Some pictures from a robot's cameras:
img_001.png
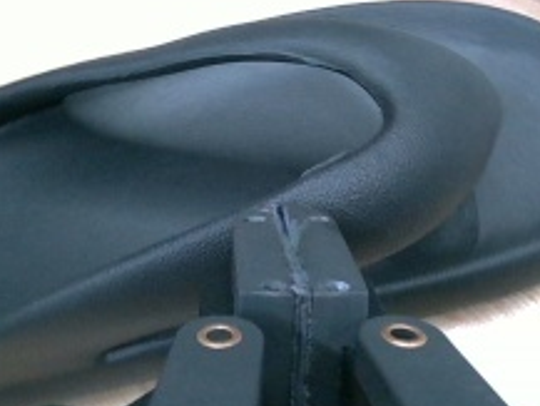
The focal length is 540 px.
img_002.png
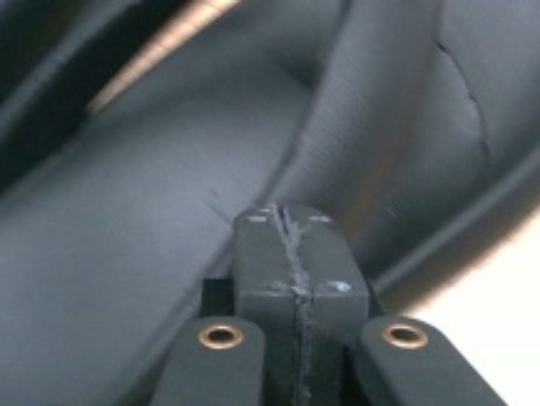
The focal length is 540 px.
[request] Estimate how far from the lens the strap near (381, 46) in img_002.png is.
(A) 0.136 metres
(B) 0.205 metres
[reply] (A) 0.136 metres
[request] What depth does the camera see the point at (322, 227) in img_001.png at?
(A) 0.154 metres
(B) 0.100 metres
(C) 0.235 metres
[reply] (B) 0.100 metres
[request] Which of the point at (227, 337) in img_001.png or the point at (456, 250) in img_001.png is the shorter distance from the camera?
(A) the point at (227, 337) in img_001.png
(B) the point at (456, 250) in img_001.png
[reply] (A) the point at (227, 337) in img_001.png
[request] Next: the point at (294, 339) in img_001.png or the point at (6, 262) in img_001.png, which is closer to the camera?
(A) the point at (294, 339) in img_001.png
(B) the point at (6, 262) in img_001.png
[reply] (A) the point at (294, 339) in img_001.png
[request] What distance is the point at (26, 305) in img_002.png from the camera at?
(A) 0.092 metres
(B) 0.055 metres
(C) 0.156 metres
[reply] (C) 0.156 metres
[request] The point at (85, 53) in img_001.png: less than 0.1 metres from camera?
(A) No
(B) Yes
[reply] (A) No
